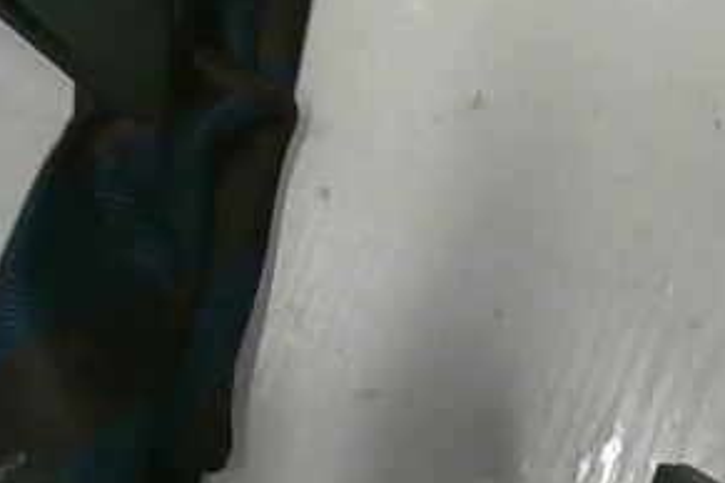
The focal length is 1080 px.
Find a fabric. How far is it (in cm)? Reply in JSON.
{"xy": [118, 309], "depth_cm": 18.9}
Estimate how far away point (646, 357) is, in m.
0.209
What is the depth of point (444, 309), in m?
0.208
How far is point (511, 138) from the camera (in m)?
0.208
